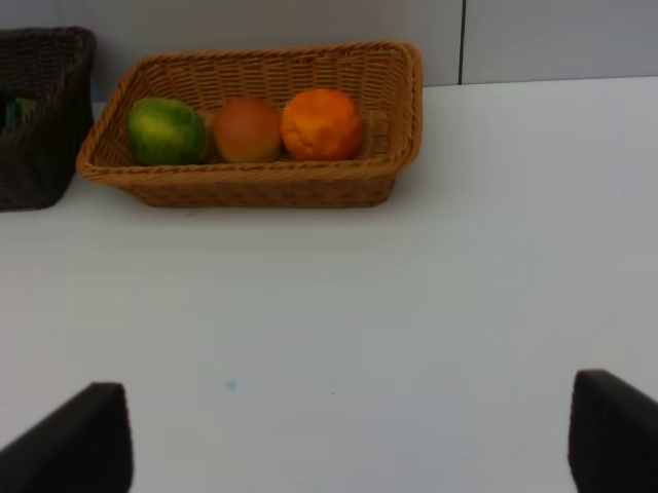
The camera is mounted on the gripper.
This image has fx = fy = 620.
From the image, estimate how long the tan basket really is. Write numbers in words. Thirty centimetres.
